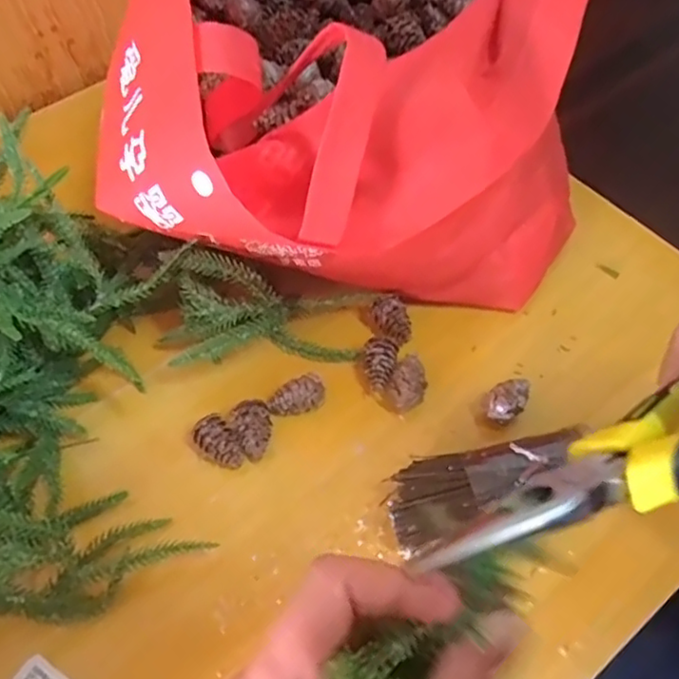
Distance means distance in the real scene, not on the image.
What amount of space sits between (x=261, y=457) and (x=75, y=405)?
12.7 cm

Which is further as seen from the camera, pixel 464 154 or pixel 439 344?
pixel 439 344

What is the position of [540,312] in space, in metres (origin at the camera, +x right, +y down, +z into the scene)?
(0.137, -0.018, 0.444)

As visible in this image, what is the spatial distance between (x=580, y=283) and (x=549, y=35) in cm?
16.5

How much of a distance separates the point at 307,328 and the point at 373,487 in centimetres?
13.1

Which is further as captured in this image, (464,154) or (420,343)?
(420,343)

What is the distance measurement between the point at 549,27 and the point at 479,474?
0.847 feet

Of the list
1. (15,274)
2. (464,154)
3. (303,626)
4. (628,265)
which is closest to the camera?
(303,626)

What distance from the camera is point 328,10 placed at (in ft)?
1.53

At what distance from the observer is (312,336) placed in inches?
18.02

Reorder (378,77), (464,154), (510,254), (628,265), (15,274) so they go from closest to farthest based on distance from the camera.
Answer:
(378,77), (464,154), (15,274), (510,254), (628,265)

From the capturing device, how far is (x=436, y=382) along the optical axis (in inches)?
16.26

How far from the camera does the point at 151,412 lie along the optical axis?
1.363ft

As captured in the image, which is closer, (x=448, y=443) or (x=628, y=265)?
(x=448, y=443)

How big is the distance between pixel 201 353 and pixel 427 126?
0.605 ft

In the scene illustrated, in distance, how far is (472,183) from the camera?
0.35 metres

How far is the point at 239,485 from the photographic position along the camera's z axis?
384 mm

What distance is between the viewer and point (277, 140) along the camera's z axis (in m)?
0.33

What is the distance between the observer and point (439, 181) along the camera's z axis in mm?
347

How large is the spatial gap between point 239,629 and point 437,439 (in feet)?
0.51

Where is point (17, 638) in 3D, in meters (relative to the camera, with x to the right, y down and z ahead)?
(-0.180, 0.167, 0.364)

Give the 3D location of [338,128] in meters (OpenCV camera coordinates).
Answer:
(-0.001, -0.097, 0.300)

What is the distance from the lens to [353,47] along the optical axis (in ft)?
0.94
